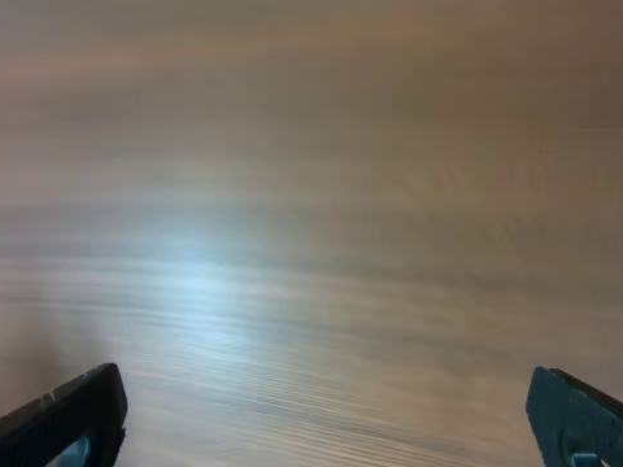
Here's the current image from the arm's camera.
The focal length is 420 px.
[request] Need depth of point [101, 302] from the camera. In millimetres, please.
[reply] 374
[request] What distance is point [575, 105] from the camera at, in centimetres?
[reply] 28.5
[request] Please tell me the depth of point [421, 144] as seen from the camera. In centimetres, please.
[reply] 31.6
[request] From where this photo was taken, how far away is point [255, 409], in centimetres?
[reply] 30.0
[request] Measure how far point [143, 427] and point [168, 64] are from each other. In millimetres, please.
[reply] 339
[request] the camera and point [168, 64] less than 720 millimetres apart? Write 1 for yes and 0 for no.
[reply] 1
